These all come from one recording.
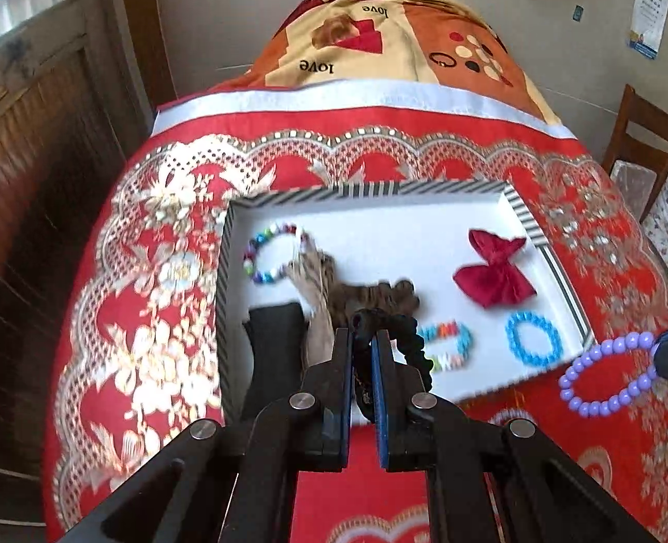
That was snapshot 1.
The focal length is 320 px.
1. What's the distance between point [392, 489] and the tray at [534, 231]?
0.298 m
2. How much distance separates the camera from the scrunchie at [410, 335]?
0.140 m
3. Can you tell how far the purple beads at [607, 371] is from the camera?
0.239 m
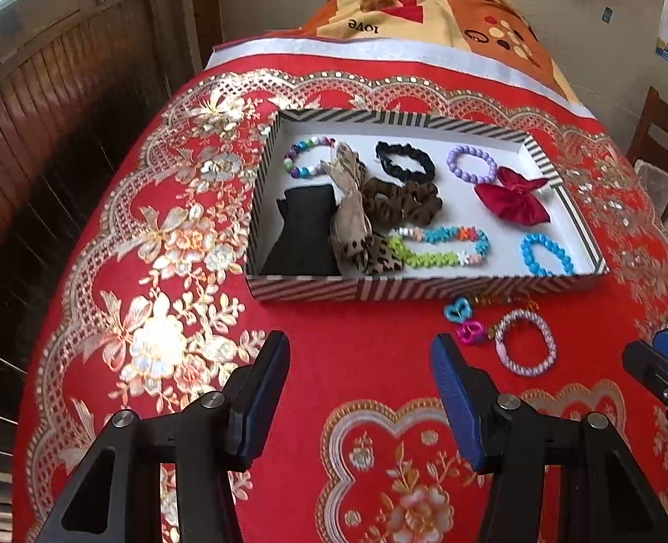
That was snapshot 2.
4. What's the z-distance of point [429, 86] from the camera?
0.387 m
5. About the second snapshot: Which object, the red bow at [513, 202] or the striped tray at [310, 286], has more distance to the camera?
the red bow
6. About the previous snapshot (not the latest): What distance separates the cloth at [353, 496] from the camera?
0.198 m
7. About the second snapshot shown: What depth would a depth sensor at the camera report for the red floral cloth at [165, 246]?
0.272 m
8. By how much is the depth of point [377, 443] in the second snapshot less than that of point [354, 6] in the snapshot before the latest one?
0.282 m
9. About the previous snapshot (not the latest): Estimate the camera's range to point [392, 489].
0.199 m
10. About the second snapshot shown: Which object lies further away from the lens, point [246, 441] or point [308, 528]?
point [308, 528]
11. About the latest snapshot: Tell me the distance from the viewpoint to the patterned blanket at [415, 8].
0.422 m
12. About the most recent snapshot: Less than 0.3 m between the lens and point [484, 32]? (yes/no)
no
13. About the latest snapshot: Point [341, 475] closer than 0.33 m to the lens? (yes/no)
yes
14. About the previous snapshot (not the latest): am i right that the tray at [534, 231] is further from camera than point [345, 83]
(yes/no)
no
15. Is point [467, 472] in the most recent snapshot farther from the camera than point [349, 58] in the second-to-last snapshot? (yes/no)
no
